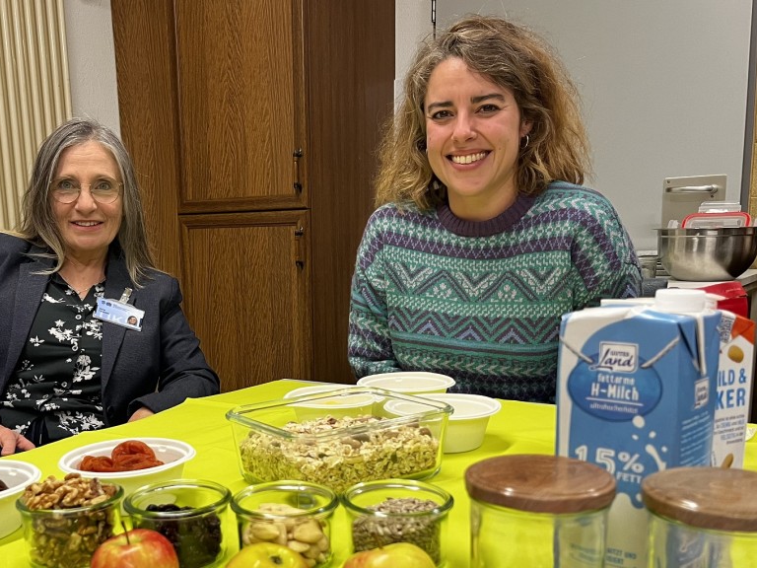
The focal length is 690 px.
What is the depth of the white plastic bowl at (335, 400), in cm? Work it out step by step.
Endpoints: (292, 404), (374, 398)
Real size ≈ 12.4 cm
Apparent size = √((374 − 292)² + (404 − 398)²) = 82 px
Depth = focal length × real size / apparent size = 690 × 12.4 / 82 = 104.3 cm
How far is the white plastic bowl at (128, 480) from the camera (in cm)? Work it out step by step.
Endpoints: (57, 463), (195, 455)
Real size ≈ 18.0 cm
Apparent size = √((195 − 57)² + (463 − 455)²) = 138 px
Depth = focal length × real size / apparent size = 690 × 18.0 / 138 = 90.0 cm
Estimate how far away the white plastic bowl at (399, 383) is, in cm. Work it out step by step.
Endpoints: (356, 383), (455, 383)
Real size ≈ 18.1 cm
Apparent size = 455 − 356 = 99 px
Depth = focal length × real size / apparent size = 690 × 18.1 / 99 = 126.2 cm
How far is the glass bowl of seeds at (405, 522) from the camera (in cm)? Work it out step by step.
Endpoints: (341, 502), (454, 502)
Real size ≈ 11.0 cm
Apparent size = 454 − 341 = 113 px
Depth = focal length × real size / apparent size = 690 × 11.0 / 113 = 67.2 cm
